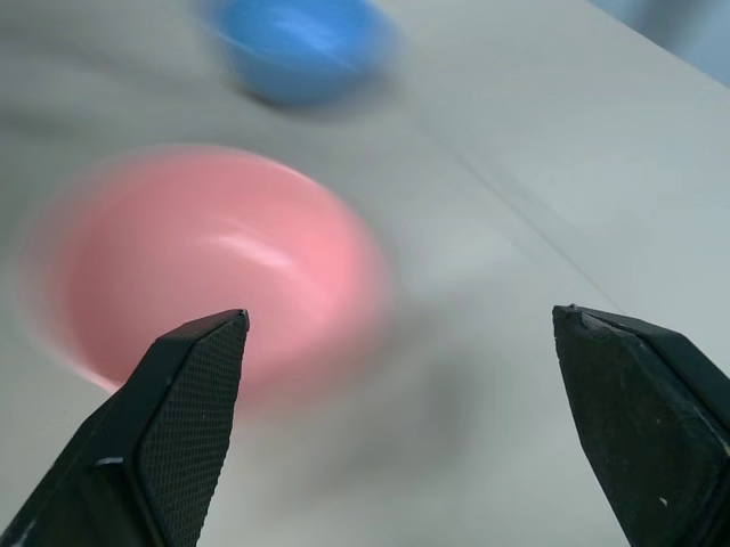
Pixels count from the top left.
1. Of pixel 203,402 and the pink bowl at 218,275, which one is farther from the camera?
pink bowl at 218,275
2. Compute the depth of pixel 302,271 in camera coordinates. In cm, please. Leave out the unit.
25.6
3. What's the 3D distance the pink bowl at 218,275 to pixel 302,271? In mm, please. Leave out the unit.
46
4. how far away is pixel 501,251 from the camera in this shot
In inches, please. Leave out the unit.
11.8
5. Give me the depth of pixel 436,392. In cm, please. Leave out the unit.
23.1
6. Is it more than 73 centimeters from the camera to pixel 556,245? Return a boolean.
false
